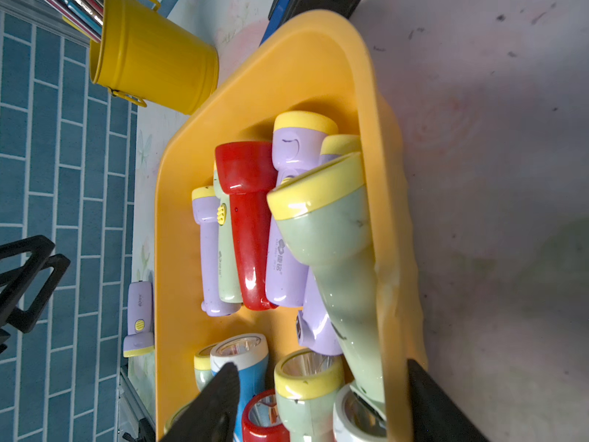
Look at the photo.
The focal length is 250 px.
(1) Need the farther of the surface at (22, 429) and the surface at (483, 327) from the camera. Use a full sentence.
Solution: Comparing how far the surface at (22, 429) and the surface at (483, 327) are from the camera, the farther is the surface at (22, 429).
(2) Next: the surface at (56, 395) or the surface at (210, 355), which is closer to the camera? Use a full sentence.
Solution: Of the surface at (56, 395) and the surface at (210, 355), the camera is closer to the surface at (210, 355).
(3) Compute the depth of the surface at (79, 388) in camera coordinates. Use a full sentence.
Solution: Along the camera's viewing axis, the surface at (79, 388) is 61.3 cm out.
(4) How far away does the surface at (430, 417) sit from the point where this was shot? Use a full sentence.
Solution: The estimated depth of the surface at (430, 417) from the camera is 6.6 cm.
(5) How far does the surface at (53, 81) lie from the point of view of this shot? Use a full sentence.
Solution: Looking through the camera, the surface at (53, 81) is about 59.3 cm away.
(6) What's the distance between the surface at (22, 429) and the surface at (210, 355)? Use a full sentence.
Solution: The actual distance between the surface at (22, 429) and the surface at (210, 355) is close to 67.2 cm.
